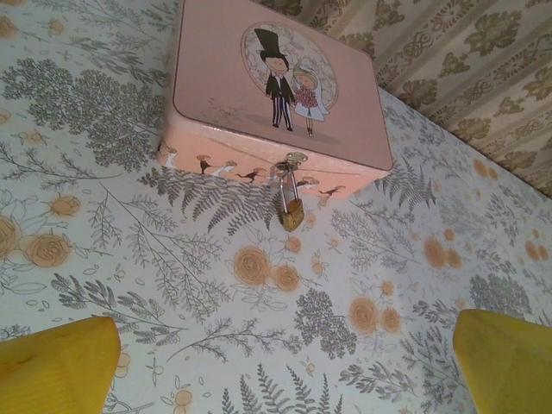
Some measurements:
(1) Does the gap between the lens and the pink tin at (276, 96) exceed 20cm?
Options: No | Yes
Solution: Yes
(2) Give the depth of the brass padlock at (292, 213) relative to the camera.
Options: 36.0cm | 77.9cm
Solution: 36.0cm
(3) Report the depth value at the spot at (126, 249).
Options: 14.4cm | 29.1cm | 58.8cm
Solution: 29.1cm
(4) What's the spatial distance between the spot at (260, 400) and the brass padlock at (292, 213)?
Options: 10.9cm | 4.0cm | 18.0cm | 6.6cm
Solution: 18.0cm
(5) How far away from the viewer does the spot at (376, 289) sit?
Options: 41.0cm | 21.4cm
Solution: 41.0cm
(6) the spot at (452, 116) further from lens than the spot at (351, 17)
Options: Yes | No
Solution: Yes
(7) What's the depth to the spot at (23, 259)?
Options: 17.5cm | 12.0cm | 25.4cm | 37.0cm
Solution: 25.4cm
